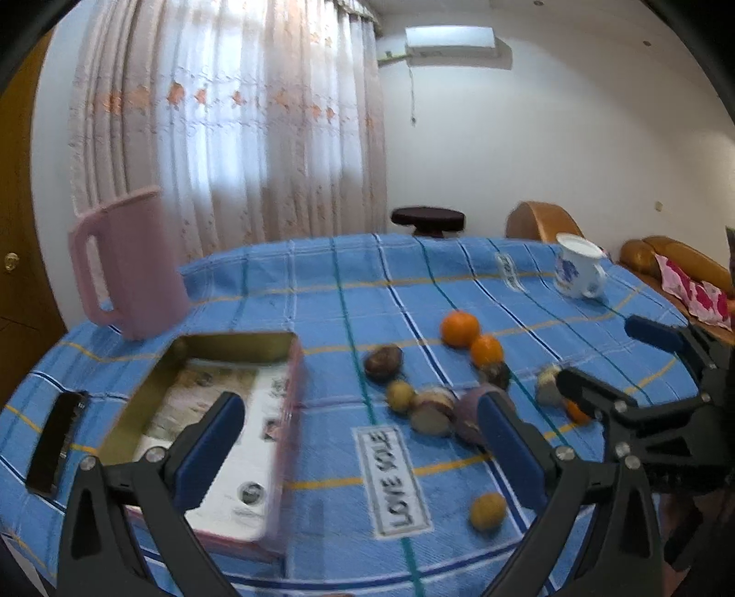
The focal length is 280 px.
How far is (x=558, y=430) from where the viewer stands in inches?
7.45

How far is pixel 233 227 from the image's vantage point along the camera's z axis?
116.9cm

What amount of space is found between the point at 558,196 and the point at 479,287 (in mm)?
2368

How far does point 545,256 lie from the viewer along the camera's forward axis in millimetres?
483

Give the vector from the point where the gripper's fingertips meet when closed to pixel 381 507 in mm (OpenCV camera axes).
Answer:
(15, 93, 23)

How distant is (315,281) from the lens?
0.45m

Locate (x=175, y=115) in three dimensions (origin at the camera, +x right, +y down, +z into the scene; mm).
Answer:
(-691, -746, 681)

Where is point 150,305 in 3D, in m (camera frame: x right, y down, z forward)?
(-0.306, -0.013, 0.330)

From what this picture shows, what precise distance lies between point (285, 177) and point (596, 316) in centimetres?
143.5

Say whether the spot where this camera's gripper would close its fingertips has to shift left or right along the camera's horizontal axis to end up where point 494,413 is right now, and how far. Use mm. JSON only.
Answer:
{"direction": "right", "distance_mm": 50}

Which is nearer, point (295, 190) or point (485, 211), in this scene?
point (295, 190)

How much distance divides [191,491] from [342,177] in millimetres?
2129

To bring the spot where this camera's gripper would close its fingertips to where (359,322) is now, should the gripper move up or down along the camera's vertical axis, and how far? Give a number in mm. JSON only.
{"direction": "up", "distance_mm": 24}

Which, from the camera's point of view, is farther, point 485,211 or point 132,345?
point 485,211

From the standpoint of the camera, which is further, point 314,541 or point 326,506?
point 326,506

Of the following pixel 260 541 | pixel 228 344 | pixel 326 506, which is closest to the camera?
pixel 260 541

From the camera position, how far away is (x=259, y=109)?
1073mm

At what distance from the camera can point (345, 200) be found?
2.00 metres

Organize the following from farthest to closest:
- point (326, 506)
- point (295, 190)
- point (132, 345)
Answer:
point (295, 190), point (132, 345), point (326, 506)

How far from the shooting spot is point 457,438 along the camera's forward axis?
0.659 ft

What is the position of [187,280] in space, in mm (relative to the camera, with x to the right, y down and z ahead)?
(-319, -63, 450)

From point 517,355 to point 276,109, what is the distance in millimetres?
1501

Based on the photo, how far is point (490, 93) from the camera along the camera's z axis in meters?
1.69

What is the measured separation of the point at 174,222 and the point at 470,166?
2326 mm

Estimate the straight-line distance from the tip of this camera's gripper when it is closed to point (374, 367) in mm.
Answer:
132

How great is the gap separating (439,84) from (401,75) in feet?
1.21

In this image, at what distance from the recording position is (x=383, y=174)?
232.6cm
